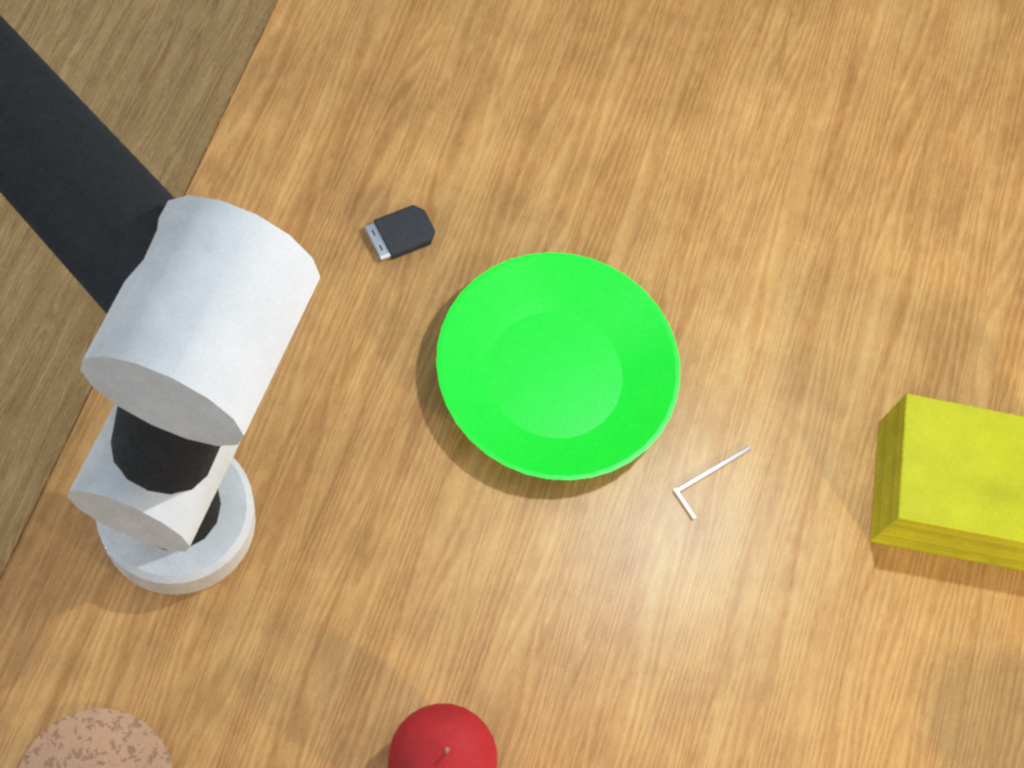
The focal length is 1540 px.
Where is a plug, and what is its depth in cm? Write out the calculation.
Pixel: (400, 232)
Endpoints: (372, 243), (430, 221)
Apparent span = sqrt((430 - 372)^2 + (243 - 221)^2) = 62 px
Real span: about 4.4 cm
Depth = focal length * real span / apparent span = 1540 * 4.4 / 62 = 109.3 cm
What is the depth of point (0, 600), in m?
0.962
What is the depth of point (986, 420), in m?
1.021
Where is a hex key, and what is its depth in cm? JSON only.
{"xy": [704, 475], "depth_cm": 104.2}
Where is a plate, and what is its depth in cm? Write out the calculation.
Pixel: (558, 366)
Endpoints: (444, 320), (672, 411)
Apparent span = sqrt((672 - 444)^2 + (411 - 320)^2) = 245 px
Real span: about 16.6 cm
Depth = focal length * real span / apparent span = 1540 * 16.6 / 245 = 104.3 cm
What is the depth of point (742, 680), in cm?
99.6
